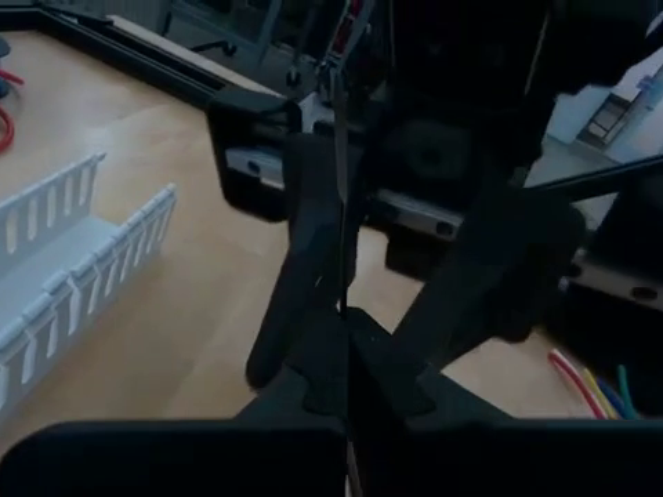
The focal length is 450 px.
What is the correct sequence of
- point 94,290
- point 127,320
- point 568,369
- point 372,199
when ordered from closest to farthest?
point 372,199, point 94,290, point 127,320, point 568,369

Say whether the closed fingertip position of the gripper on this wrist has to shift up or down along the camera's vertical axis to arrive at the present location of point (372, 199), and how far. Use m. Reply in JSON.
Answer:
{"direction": "up", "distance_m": 0.039}

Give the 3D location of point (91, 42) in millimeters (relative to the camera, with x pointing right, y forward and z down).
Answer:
(-254, 458, -219)

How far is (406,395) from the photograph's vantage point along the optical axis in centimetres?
6.6

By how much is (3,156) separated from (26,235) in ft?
0.336

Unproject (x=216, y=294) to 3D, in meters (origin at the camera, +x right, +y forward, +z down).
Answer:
(-0.068, 0.261, 0.027)

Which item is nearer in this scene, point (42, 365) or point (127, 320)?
point (42, 365)

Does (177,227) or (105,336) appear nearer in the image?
(105,336)

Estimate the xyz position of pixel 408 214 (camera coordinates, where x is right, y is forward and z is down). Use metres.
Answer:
(0.029, 0.174, -0.013)

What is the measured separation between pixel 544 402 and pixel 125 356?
0.898 ft

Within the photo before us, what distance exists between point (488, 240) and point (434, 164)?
0.140ft

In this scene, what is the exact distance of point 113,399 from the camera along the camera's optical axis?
0.606 ft

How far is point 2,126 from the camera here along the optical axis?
301 mm

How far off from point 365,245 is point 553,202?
0.822 ft

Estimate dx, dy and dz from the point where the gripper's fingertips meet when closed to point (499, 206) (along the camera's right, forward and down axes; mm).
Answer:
(48, 31, -33)

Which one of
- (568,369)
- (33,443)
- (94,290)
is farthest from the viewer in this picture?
(568,369)

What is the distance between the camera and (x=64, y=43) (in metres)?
0.460

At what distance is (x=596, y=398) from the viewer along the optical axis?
13.64 inches

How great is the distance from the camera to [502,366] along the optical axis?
0.328 meters

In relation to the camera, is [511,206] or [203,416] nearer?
[511,206]

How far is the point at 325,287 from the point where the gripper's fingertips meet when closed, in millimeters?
26

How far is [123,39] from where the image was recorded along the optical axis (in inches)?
19.59

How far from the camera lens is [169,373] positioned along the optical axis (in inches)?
8.13

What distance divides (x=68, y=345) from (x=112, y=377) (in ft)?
0.080

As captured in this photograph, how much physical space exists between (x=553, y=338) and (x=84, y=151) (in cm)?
40.9

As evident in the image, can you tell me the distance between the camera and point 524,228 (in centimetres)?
13.6

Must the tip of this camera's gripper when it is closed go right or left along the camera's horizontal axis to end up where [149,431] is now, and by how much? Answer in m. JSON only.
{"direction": "left", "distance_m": 0.018}
